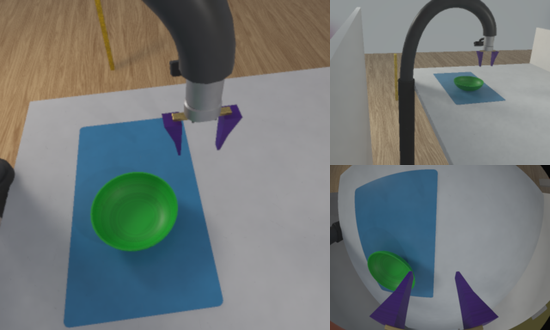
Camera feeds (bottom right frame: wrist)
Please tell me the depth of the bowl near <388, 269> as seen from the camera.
22.7 centimetres
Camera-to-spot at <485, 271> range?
25.6 centimetres
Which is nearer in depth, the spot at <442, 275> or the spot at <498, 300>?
the spot at <442, 275>
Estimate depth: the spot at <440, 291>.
29.0 centimetres
